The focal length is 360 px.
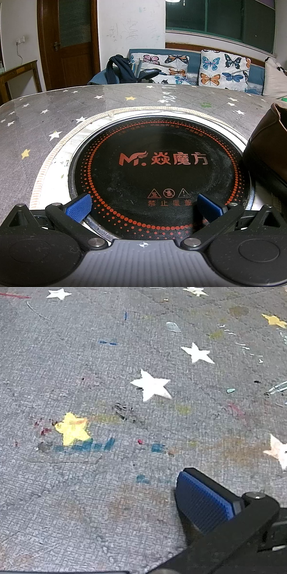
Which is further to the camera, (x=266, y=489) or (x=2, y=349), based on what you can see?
(x=2, y=349)

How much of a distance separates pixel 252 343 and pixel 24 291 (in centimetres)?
21.3

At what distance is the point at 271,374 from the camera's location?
10.08 inches

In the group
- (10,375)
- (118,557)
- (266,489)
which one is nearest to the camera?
(118,557)

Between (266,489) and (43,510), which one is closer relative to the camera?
(43,510)

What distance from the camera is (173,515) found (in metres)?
0.160

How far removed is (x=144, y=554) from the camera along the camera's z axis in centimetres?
14.4

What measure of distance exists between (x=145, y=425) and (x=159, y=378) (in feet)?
0.154

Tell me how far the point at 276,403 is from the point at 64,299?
20.1cm

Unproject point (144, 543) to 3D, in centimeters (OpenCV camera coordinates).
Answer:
(0.2, 4.8, 14.8)

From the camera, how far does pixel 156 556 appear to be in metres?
0.144

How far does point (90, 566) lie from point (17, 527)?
35 millimetres

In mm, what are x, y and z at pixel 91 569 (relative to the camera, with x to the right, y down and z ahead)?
(-18, 56, 136)

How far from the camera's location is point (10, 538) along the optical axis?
0.450 ft

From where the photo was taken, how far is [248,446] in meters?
0.199

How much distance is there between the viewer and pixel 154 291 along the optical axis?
1.105ft

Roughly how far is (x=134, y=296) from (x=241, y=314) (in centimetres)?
10.5

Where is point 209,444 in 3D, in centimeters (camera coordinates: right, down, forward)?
(3.6, 0.8, 19.5)

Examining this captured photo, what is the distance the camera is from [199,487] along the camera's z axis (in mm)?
129

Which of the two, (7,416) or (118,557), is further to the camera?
(7,416)

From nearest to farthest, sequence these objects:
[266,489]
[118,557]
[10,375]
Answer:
1. [118,557]
2. [266,489]
3. [10,375]

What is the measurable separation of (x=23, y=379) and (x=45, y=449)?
0.059 m

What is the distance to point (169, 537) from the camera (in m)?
0.152
